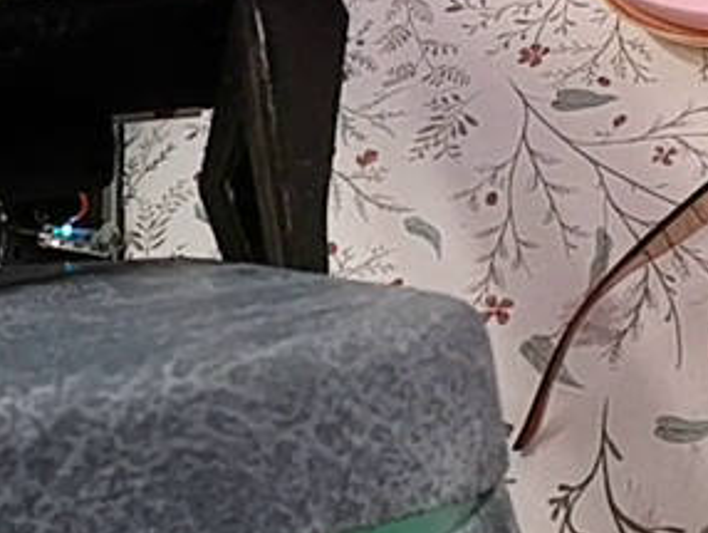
1. What's the camera's distance to the point at (120,531)? Report lengths in mm. Roughly is fine. Reply in plain English.
The camera depth at the point at (120,531) is 59 millimetres.
2. Say whether the point at (439,402) sits closer to the lens than the point at (592,378) does. (Y/N)
Y
3. Is the point at (224,380) further away from the camera than the point at (555,509)? (Y/N)
N
4. please estimate depth for the point at (620,373)
Report lengths in mm. Roughly is fine. Reply in plain English.
Relative to the camera, the point at (620,373) sits at a depth of 292 millimetres.
5. Depth of the point at (382,110) from the viewer? Report lengths in mm. Roughly is fine. Reply in plain English.
The point at (382,110) is at a depth of 447 millimetres.
